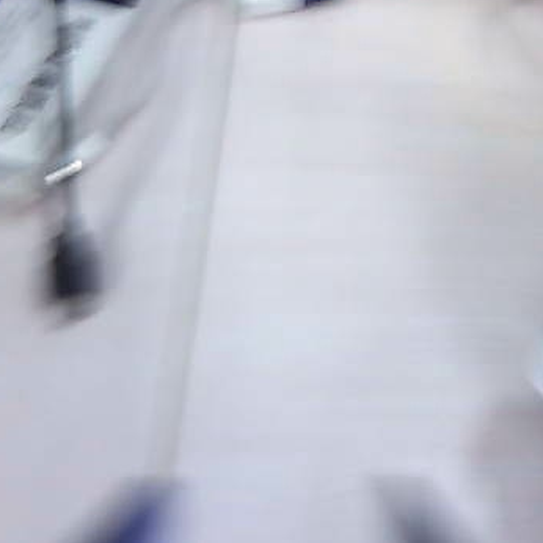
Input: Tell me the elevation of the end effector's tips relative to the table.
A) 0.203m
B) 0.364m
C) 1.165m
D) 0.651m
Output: A) 0.203m
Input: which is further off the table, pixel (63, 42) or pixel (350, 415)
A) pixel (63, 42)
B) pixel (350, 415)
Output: A) pixel (63, 42)
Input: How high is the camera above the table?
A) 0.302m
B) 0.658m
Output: A) 0.302m
